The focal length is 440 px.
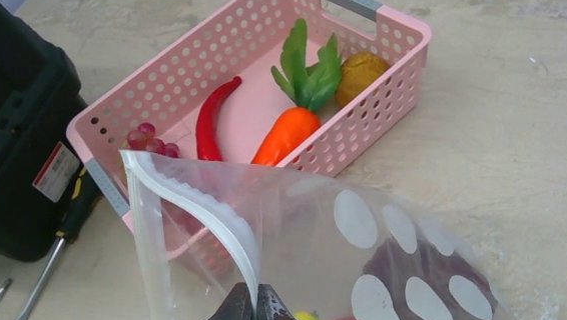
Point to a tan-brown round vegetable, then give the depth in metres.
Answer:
[362, 74], 0.410 metres

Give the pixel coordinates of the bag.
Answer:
(390,250)

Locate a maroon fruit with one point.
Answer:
[421, 274]

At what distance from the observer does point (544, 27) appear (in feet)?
1.509

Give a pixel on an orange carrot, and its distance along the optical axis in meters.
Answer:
(284, 137), 0.400 meters

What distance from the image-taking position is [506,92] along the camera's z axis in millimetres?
424

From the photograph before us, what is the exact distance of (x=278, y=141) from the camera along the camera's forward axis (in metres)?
0.399

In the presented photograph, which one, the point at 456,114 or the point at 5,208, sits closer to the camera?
the point at 5,208

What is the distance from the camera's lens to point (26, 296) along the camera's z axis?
0.414m

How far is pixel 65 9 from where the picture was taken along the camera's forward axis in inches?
28.94

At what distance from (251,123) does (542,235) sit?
0.285m

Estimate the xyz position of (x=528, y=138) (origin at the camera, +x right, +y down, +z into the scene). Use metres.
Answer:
(0.213, -0.018, 0.391)

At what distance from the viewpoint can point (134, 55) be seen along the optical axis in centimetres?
60.4

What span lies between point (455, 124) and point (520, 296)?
165 mm

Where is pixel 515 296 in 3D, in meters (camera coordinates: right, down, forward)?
(0.168, 0.100, 0.318)

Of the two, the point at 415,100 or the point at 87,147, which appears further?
the point at 415,100

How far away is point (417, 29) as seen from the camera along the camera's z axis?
379 millimetres

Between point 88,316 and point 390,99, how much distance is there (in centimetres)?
33.7

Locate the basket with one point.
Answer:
(229, 70)

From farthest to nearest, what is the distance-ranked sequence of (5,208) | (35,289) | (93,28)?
(93,28) → (35,289) → (5,208)

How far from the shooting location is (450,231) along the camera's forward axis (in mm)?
357

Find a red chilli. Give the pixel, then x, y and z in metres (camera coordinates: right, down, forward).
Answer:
(212,119), at (-0.076, -0.043, 0.462)

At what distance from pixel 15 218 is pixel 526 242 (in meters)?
0.441
